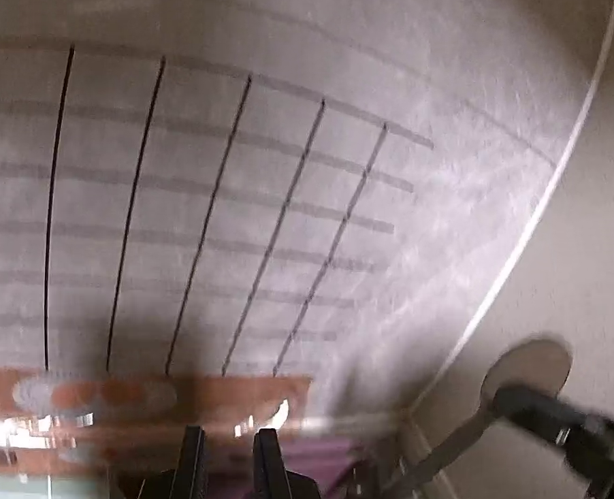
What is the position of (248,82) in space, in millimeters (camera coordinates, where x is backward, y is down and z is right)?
(-187, -80, -24)

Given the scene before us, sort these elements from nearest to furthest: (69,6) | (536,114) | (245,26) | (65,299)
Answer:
(69,6)
(245,26)
(65,299)
(536,114)

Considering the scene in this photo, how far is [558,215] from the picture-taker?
30.8 centimetres

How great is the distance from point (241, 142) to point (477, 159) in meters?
0.163

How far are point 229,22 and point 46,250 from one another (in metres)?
0.143

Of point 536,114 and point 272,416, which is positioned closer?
point 536,114

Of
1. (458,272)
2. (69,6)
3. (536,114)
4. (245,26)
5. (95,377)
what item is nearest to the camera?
(69,6)

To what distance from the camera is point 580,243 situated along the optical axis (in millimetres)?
287

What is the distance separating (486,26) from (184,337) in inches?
10.82

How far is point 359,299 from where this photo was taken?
0.961 feet

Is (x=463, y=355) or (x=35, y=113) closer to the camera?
(x=35, y=113)

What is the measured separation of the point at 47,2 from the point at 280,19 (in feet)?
0.336

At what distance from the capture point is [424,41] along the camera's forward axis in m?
0.209

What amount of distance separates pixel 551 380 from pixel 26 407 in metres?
0.315

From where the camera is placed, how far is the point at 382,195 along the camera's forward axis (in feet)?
0.830

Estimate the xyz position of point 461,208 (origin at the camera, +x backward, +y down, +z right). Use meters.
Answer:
(-0.286, -0.032, 0.110)

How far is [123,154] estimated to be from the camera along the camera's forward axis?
0.588 ft

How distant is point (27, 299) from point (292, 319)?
16.8 centimetres

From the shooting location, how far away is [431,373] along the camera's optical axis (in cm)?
39.3

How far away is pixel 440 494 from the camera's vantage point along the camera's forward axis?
0.342 m

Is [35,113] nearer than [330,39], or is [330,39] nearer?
[35,113]

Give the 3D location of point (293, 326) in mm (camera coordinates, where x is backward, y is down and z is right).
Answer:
(-282, 52, -9)

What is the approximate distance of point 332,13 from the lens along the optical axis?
0.601ft
